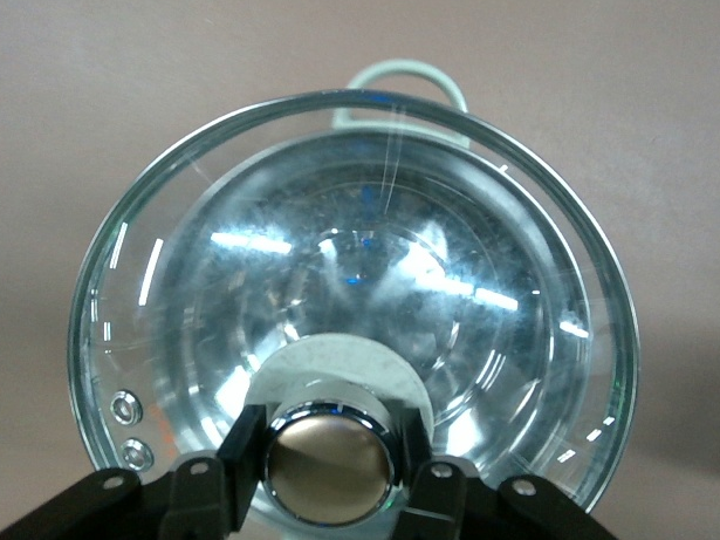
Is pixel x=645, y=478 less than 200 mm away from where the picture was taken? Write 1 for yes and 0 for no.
0
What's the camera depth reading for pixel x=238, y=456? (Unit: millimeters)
About 125 mm.
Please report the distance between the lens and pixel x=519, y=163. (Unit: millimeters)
About 172 mm.
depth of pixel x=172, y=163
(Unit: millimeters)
About 177 mm.
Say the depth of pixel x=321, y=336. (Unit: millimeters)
About 158 mm.
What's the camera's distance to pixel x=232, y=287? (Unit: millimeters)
About 195 mm.
